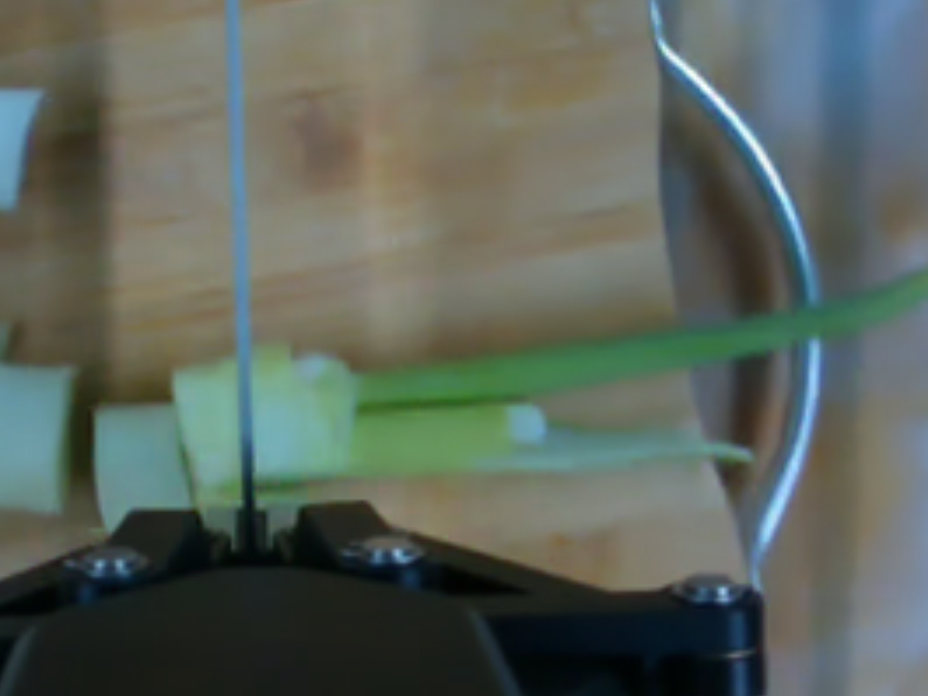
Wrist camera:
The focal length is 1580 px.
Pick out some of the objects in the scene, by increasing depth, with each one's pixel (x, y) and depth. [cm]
chopped leek piece: [138, 452]; 31.4 cm
chopped leek piece: [306, 407]; 31.6 cm

